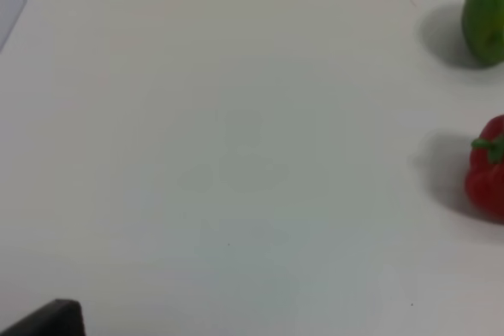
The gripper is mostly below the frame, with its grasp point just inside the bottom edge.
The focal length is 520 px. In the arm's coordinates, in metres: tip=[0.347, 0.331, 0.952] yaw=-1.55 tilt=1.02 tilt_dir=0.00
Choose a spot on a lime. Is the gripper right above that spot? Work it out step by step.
Lime: pixel (503, 26)
Going straight down, the gripper lands: below the picture
Gap right in the picture ≈ 0.183 m
Gap up in the picture ≈ 0.309 m
Picture right, in the arm's axes = (cos(yaw), sin(yaw)) = (cos(-1.55), sin(-1.55)) = (0.021, -1.000)
Picture up, in the arm's axes = (-sin(yaw), cos(yaw)) = (1.000, 0.021)
Move = gap right × picture right + gap up × picture up = 0.183 × (0.021, -1.000) + 0.309 × (1.000, 0.021) = (0.313, -0.177) m
Goal = tip + move = (0.347, 0.331) + (0.313, -0.177) = (0.660, 0.154) m
Length of the move = √(0.313² + (-0.177)²) = 0.360 m
Lined up (within 0.02 m)? 0.360 ≥ 0.02, so no
